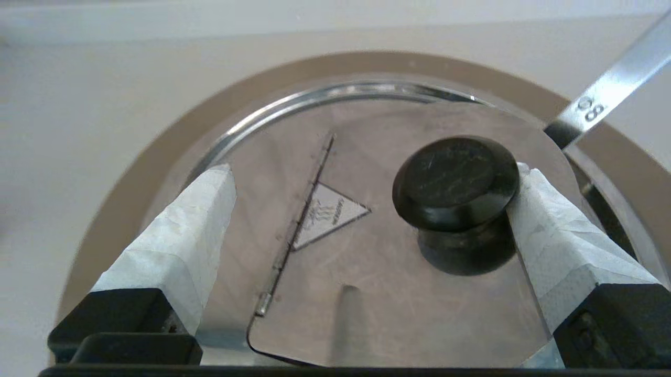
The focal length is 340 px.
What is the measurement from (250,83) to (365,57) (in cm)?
8.9

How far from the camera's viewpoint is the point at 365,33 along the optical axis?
283mm

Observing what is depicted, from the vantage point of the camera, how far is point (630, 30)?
0.265 meters

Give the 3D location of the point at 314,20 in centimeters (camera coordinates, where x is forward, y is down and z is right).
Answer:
(28.5, -14.5, -1.9)

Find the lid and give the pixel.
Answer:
(367, 292)

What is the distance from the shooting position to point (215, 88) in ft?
0.839

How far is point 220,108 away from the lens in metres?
0.236

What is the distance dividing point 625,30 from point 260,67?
0.289m

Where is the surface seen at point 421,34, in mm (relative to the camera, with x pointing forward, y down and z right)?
(281, -132, 71)

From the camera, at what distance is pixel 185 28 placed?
0.291 m

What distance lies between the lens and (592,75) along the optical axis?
9.82 inches

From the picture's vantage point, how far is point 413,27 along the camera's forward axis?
0.934 feet

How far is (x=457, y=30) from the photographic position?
28.2cm
